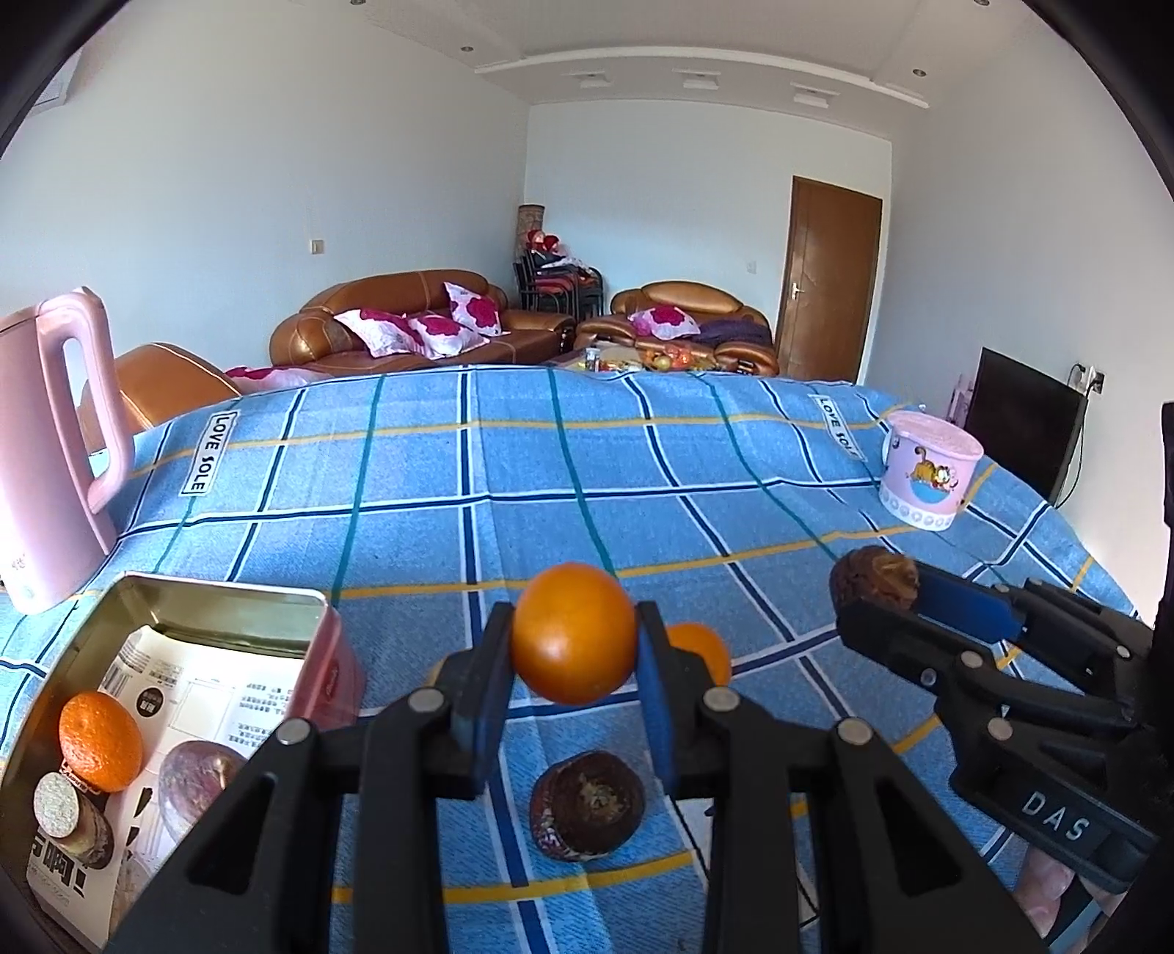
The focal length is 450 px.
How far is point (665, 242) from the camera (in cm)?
355.7
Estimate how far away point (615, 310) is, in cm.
357.7
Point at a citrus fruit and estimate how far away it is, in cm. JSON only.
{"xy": [572, 647], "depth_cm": 9.9}
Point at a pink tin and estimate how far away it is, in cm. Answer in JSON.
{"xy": [931, 459], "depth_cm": 28.8}
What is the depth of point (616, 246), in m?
3.710
